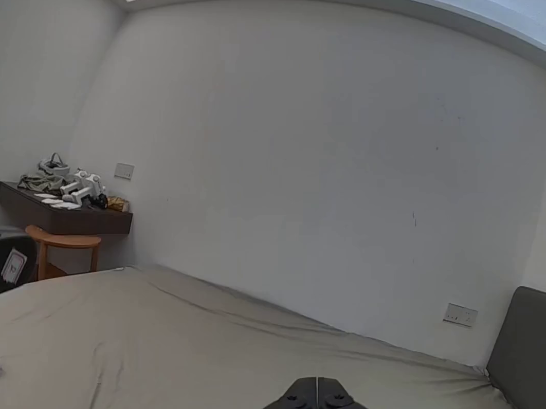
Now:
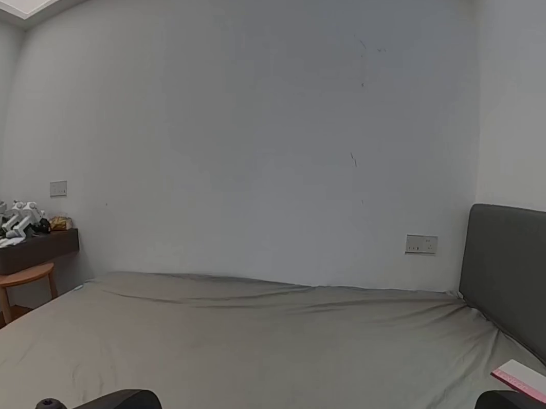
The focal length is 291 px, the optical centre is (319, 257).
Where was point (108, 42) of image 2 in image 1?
[204, 47]
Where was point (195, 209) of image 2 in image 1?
[251, 229]
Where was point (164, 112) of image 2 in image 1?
[244, 129]
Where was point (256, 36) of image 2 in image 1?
[345, 79]
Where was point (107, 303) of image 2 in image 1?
[144, 293]
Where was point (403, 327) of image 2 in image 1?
[425, 392]
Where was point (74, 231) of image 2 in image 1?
[129, 216]
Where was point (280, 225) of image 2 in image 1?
[329, 266]
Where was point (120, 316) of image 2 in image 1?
[154, 308]
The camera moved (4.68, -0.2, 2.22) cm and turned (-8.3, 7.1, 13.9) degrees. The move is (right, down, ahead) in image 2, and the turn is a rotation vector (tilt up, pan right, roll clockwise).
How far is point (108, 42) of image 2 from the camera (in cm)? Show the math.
Match in image 1: (204, 47)
Lens distortion: too large to triangulate
Depth by eye ≈ 113.4 cm
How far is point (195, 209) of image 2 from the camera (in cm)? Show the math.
Match in image 1: (251, 229)
Lens distortion: too large to triangulate
Depth by eye ≈ 140.0 cm
